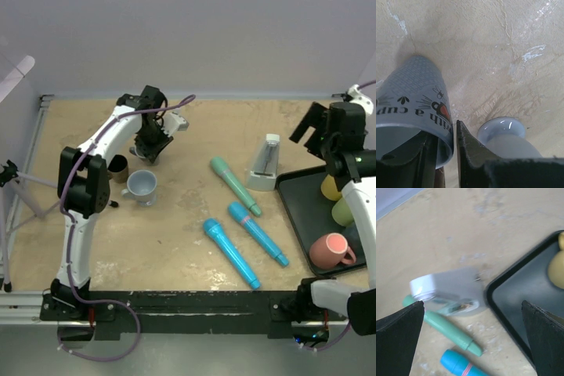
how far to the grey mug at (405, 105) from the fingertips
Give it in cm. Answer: The fingertips are 5.5 cm from the grey mug at (405, 105).
